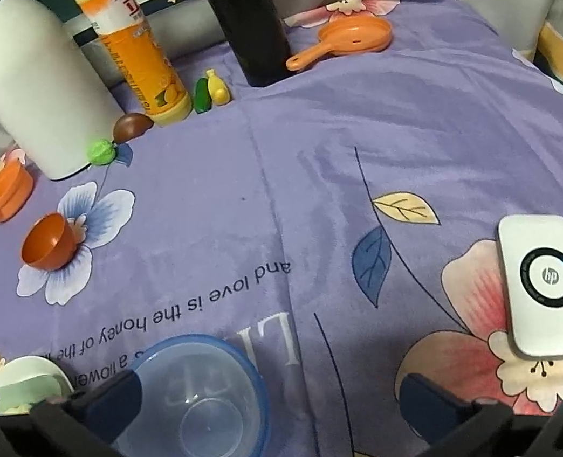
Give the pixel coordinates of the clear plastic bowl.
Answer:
(200, 409)

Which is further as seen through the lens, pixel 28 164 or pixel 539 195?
pixel 28 164

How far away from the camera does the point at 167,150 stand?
43.7 centimetres

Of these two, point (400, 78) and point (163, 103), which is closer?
point (400, 78)

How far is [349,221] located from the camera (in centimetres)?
30.2

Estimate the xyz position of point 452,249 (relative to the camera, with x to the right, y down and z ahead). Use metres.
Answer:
(0.119, 0.012, 0.261)

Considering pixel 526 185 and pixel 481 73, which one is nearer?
pixel 526 185

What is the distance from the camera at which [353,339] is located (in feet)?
0.803

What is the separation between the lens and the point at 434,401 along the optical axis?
99mm

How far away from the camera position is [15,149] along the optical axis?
57.6cm

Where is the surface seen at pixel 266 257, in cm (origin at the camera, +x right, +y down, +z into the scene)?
(-1.1, 2.2, 30.5)

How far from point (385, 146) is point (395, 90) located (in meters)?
0.085

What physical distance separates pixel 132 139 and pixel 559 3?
0.629 metres

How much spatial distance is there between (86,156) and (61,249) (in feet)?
0.548

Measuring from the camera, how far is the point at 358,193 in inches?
12.45

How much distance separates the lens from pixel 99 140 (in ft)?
1.503

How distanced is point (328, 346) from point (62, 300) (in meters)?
0.266

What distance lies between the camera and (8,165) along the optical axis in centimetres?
51.2
